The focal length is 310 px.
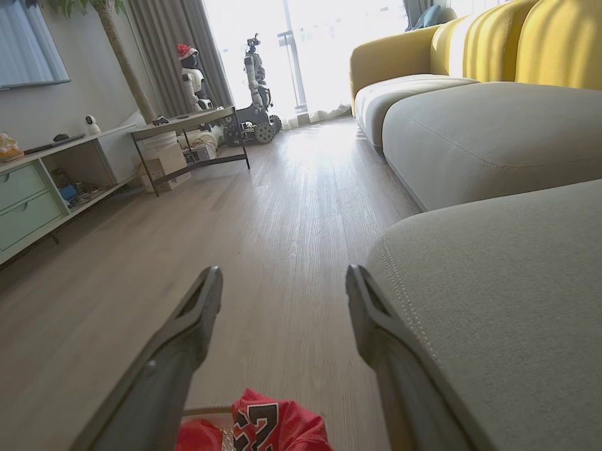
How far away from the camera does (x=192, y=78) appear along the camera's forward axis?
3.19 metres

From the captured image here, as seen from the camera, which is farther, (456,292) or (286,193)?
(286,193)

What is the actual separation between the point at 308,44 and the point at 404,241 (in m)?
3.85

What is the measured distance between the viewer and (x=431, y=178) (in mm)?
937

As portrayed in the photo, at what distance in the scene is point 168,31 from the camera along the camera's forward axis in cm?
341.4

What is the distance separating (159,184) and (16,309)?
1290 millimetres

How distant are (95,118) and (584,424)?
3223 millimetres

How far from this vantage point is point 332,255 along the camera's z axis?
109.7cm

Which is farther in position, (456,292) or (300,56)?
(300,56)

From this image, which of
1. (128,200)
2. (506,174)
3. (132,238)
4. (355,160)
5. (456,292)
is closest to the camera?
(456,292)

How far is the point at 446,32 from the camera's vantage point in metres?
2.27

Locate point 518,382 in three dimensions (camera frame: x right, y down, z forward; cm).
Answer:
(15.5, 11.2, 23.0)

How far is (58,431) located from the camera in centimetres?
66.0

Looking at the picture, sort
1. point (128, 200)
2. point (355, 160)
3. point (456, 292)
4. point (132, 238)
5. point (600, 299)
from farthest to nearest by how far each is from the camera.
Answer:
point (128, 200)
point (355, 160)
point (132, 238)
point (456, 292)
point (600, 299)

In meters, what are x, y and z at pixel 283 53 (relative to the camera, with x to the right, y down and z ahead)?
(-0.216, -2.039, 3.685)

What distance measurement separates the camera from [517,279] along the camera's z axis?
0.30m

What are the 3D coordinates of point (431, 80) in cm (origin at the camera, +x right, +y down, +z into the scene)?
(74.5, -83.2, 183.3)

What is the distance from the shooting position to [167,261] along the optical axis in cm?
132.3

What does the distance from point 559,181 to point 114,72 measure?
11.697 ft

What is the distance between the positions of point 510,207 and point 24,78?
2705 millimetres

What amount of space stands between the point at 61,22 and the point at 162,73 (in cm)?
126.2

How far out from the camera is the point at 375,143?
1.84 meters
